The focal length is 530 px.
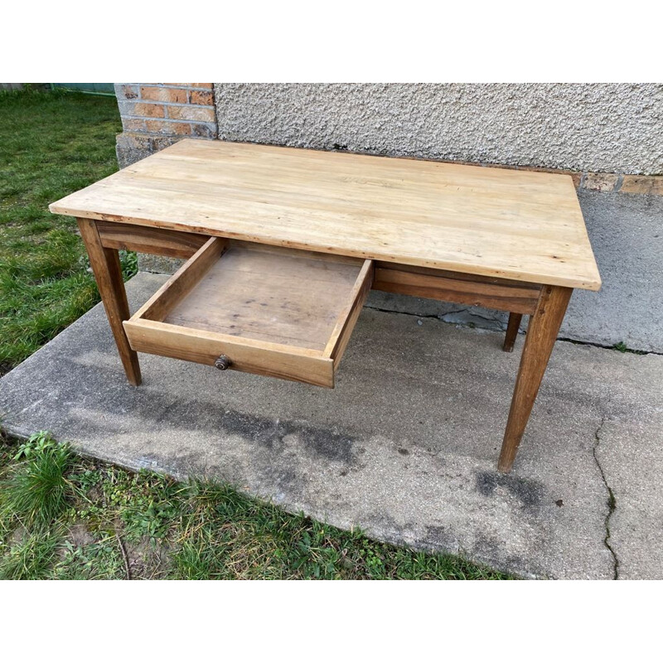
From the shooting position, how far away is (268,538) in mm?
1631

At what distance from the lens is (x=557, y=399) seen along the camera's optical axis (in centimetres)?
219

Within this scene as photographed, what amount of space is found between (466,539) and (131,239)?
1.44 m

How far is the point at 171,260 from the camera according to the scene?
2898mm

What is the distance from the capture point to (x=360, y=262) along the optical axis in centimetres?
165

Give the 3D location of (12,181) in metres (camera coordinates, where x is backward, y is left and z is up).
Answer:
(-4.16, 2.49, 1.17)

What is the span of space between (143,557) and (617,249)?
7.22ft

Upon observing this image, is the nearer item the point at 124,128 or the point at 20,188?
the point at 124,128

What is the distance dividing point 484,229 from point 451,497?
34.5 inches

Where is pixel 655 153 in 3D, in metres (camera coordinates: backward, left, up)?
(-2.10, -1.28, 0.70)

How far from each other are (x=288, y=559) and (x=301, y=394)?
735mm

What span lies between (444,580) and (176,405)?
3.87ft

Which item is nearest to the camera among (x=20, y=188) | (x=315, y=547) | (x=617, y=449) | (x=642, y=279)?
(x=315, y=547)

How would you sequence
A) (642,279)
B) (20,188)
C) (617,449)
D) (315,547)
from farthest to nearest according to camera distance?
(20,188)
(642,279)
(617,449)
(315,547)

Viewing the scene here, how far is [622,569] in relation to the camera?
155 cm

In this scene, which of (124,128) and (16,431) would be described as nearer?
(16,431)

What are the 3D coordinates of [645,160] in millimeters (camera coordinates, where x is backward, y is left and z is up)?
(-2125, -1252, 683)

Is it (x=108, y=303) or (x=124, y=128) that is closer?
(x=108, y=303)

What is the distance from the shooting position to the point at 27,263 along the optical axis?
3.05 metres

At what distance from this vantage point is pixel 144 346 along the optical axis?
1.39 meters

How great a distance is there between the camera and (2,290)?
284 cm

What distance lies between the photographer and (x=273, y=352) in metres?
1.27

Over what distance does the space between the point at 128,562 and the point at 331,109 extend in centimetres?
194
